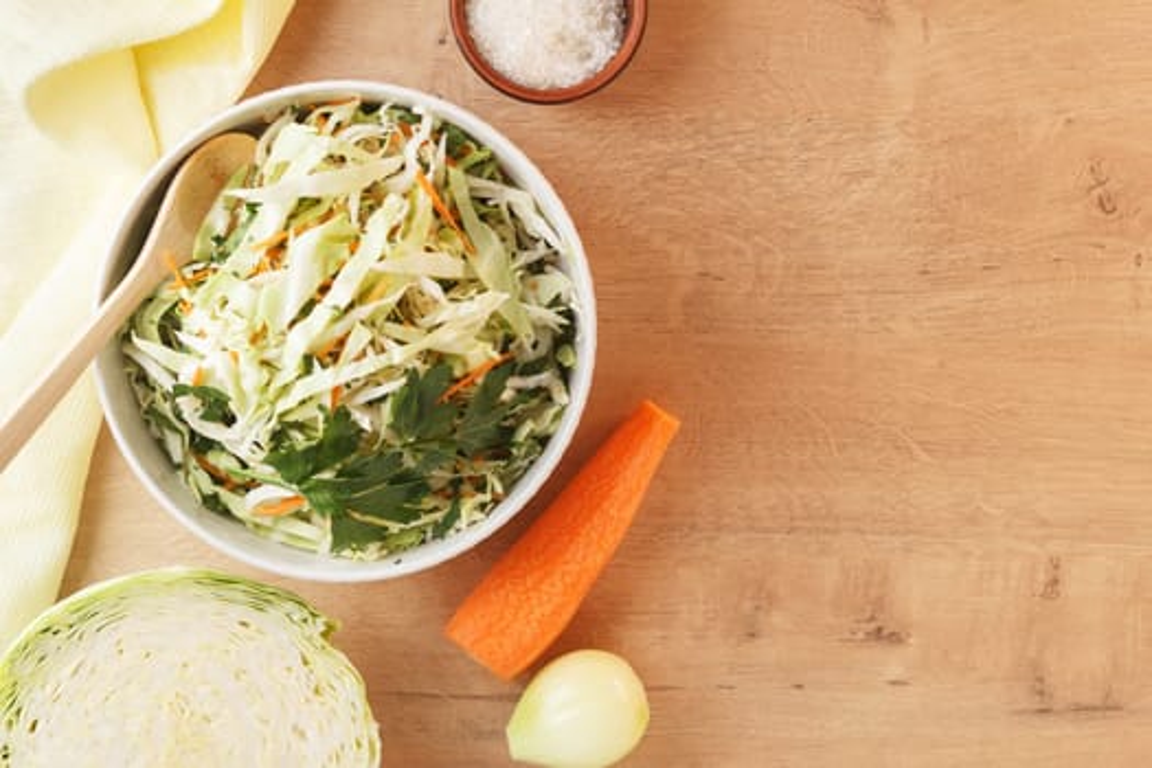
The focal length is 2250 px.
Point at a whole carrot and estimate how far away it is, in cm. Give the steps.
Location: (562, 549)
Opposite edges: (479, 661), (665, 413)
Size in pixels = √((665 - 479)² + (661 - 413)²) = 310 px
Real size ≈ 12.8 cm
Distance = focal length × real size / size in pixels = 2250 × 12.8 / 310 = 92.9 cm
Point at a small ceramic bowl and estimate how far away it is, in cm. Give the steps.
Location: (159, 459)
Opposite edges: (202, 538), (479, 121)
Size in pixels = √((479 - 202)² + (538 - 121)²) = 501 px
Real size ≈ 19.3 cm
Distance = focal length × real size / size in pixels = 2250 × 19.3 / 501 = 86.7 cm
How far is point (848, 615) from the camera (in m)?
0.97
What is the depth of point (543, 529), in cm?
93.6
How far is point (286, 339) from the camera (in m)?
0.83
